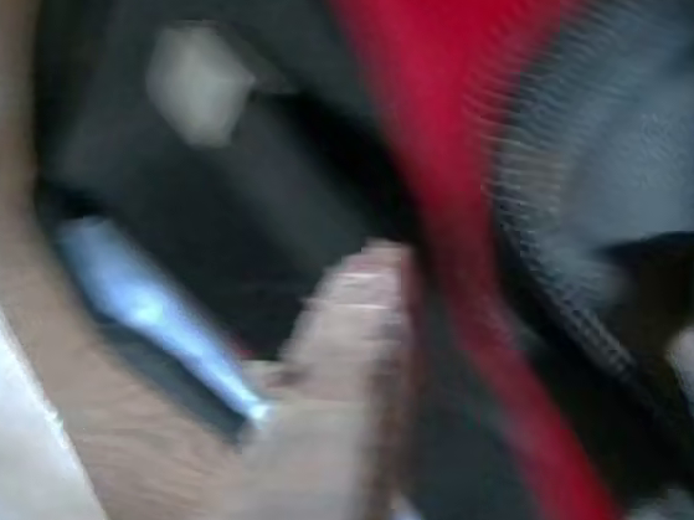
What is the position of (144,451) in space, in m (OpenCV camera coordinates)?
(-0.151, 0.147, 0.632)

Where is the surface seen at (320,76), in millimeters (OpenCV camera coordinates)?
(-6, -47, 216)

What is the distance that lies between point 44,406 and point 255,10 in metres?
0.548

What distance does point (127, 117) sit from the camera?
266 mm

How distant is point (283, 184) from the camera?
23.1 cm

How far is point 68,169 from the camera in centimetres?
28.8

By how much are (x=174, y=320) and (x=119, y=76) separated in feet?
0.264

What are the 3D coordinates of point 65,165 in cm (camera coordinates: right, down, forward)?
(-9.2, -3.0, 28.9)

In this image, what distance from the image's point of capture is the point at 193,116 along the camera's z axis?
0.813ft

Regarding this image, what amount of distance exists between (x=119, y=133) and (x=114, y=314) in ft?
0.220

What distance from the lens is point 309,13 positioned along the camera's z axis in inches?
8.42

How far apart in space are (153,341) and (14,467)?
0.539 metres

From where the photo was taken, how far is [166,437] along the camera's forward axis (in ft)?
1.991

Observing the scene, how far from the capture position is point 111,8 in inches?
10.04

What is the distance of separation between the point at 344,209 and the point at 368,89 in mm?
33

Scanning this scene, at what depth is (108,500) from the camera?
691 mm

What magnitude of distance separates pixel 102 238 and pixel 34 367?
0.427m

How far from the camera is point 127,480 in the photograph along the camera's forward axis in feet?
2.177
